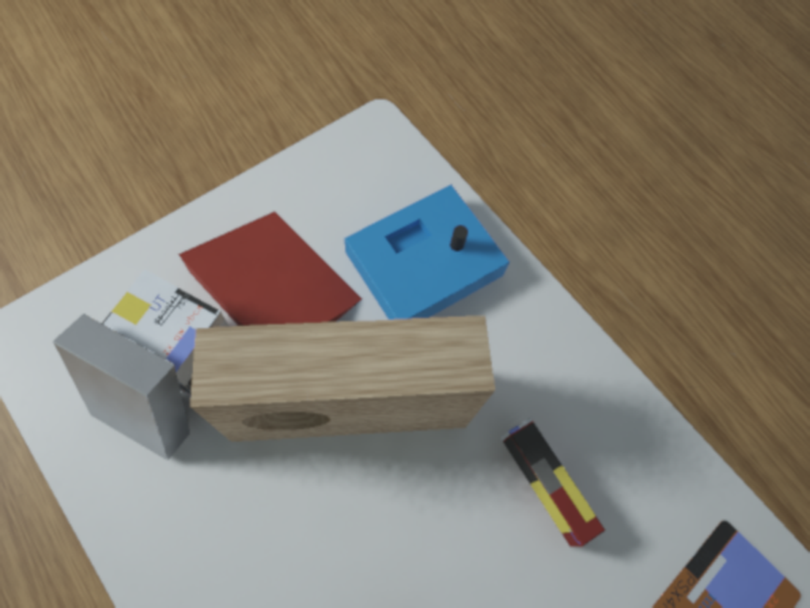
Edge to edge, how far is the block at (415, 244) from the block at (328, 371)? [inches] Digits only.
0.9
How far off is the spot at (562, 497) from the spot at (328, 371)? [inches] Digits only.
5.8
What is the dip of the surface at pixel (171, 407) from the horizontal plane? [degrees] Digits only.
90
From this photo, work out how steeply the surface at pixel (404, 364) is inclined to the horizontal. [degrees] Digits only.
0
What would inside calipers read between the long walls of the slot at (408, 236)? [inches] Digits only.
0.6
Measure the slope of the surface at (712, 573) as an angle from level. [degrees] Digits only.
0
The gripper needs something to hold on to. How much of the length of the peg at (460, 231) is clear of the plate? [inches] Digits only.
0.7
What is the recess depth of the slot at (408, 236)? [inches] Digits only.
0.3
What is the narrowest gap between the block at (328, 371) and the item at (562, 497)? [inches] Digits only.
0.8
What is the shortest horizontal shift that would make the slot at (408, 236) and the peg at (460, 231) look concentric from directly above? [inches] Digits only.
1.2
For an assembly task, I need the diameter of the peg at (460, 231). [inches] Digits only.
0.4
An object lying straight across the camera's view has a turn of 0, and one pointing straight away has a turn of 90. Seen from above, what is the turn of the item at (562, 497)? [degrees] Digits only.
59
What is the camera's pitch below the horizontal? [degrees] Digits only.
67
